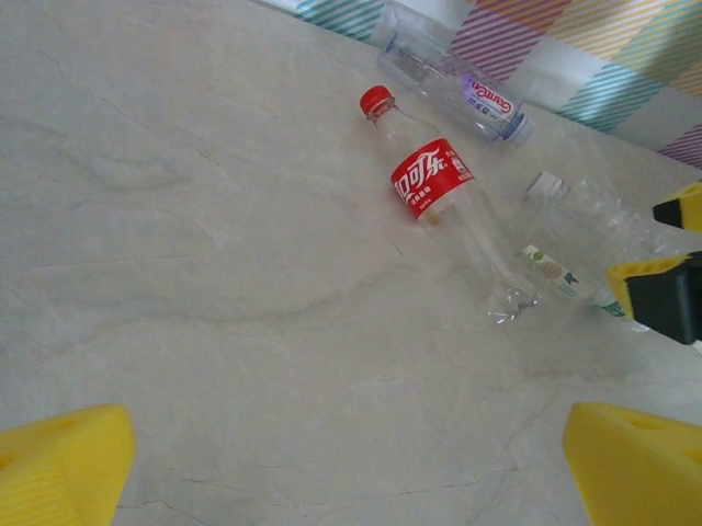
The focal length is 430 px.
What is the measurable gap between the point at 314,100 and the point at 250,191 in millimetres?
129

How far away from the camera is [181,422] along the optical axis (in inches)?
11.05

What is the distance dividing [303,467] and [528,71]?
49.2 centimetres

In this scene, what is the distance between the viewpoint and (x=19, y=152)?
1.039 feet

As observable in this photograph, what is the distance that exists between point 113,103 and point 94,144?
4.4cm

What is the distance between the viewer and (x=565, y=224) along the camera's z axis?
47.6cm

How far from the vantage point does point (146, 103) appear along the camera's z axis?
1.201 ft

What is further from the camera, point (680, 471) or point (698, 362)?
point (698, 362)

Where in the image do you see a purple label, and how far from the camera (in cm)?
(487, 99), 43.4 cm

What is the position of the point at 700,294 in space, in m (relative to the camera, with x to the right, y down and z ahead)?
(0.217, 0.018, 0.259)

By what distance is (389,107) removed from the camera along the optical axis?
39.9 cm

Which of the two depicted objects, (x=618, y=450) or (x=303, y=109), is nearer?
(x=618, y=450)

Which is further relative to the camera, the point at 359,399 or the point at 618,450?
the point at 359,399

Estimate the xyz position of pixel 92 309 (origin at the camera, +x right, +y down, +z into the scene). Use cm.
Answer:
(-17.1, 3.1, 29.1)

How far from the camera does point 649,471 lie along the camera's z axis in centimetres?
6.9

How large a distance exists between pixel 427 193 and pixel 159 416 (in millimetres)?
263

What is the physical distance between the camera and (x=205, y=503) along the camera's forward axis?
0.267m

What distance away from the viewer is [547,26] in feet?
1.500
